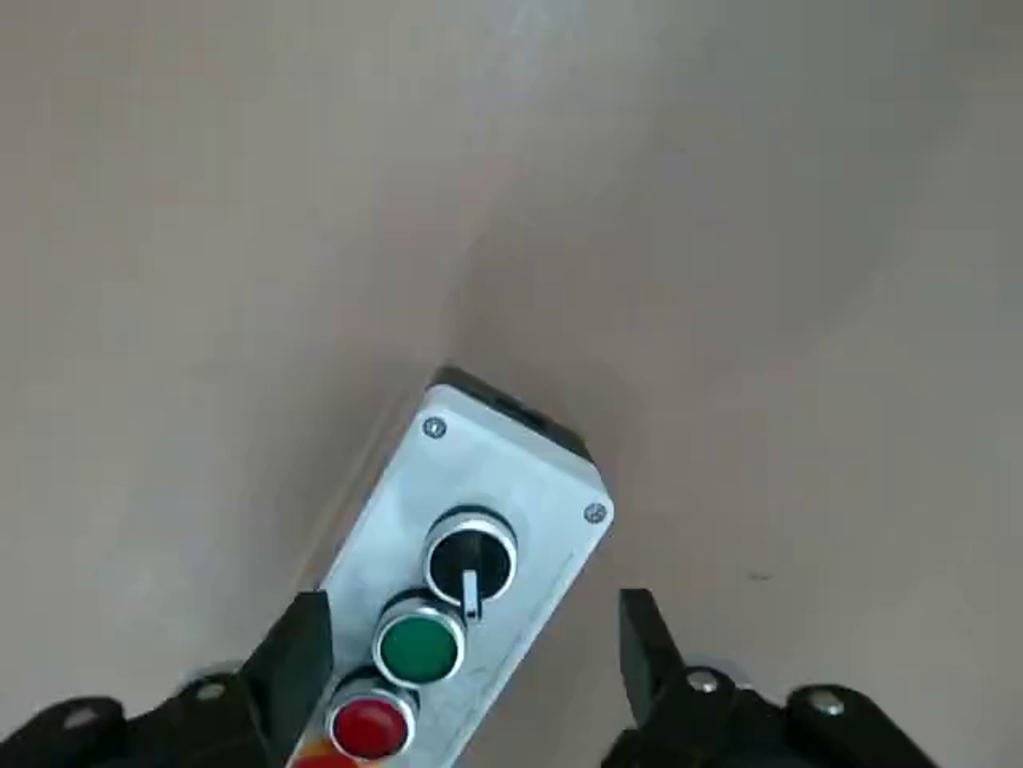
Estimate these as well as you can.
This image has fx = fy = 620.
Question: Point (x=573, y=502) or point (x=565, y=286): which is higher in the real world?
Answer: Point (x=573, y=502).

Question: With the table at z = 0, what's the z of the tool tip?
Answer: 11.0 cm.

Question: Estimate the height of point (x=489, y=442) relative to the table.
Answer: 6.9 cm.

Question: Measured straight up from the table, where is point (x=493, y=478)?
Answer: 6.9 cm.

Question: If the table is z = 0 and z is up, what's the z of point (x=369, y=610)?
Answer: 7.1 cm.

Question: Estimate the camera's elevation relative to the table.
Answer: 24.9 cm.

